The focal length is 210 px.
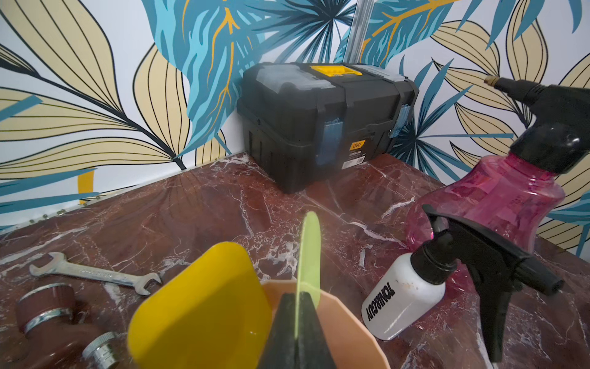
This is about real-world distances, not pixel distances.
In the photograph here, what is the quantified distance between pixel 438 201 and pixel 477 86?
36.6 cm

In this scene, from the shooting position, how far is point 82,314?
222 mm

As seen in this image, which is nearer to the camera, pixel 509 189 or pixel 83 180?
pixel 509 189

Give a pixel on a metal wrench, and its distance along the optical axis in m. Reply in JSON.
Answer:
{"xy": [92, 273], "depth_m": 0.250}

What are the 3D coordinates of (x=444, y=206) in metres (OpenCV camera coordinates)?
(0.207, 0.030, 0.284)

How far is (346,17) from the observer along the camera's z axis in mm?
575

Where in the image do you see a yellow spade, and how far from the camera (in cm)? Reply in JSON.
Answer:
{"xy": [197, 300], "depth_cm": 11.9}

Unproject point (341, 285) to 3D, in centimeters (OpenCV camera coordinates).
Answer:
(6.7, 13.6, 29.4)

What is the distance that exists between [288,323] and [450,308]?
338 mm

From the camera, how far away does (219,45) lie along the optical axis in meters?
0.384

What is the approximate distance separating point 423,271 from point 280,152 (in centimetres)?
25.7

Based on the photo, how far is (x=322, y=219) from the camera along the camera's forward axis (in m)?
0.379

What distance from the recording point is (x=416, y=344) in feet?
0.835

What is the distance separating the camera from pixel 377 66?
0.571 m

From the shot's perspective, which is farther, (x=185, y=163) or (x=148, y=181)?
(x=185, y=163)

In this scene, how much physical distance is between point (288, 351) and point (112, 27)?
1.339 feet

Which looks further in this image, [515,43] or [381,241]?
[515,43]

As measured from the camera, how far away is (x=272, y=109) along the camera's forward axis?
34.8cm

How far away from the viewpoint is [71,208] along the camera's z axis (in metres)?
0.332
